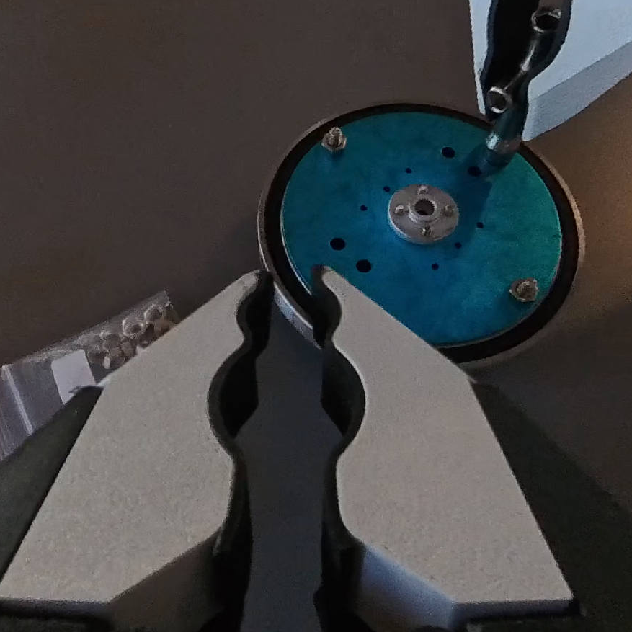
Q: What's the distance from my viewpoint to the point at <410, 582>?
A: 66 millimetres
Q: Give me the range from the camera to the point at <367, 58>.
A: 235 millimetres
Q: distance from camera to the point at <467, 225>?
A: 168 millimetres
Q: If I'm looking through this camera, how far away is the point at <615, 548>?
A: 70 millimetres
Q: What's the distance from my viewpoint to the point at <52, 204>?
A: 198 millimetres
